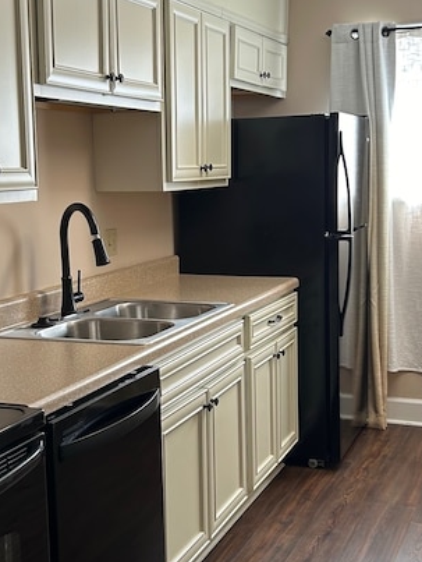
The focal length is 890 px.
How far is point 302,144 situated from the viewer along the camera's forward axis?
160 inches

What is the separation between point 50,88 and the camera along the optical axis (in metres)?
2.63

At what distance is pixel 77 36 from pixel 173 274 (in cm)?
173

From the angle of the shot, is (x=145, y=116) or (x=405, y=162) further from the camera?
(x=405, y=162)

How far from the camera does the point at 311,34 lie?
4.86 metres

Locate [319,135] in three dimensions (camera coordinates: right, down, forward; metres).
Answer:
(0.49, -0.65, 4.02)

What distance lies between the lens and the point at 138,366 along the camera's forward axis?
8.29 feet

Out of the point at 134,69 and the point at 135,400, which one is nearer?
the point at 135,400

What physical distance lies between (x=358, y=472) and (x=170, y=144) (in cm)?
183

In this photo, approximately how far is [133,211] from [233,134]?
660mm

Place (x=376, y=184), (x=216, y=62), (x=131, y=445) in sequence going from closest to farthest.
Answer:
(x=131, y=445) < (x=216, y=62) < (x=376, y=184)

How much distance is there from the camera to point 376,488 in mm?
3998

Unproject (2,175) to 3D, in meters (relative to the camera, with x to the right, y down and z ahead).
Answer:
(-0.57, -0.29, 2.41)

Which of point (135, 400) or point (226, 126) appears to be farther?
point (226, 126)

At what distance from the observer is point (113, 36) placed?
2954mm

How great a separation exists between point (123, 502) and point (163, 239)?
2021 mm

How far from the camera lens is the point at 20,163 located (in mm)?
2490

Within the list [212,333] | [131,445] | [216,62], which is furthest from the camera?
[216,62]

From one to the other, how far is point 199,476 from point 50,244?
1.00m

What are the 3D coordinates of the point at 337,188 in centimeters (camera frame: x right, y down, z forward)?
(57, -42, 403)

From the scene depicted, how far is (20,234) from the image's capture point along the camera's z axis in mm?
3082

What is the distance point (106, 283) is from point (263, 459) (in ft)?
3.21

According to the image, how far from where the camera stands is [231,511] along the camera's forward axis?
336 centimetres
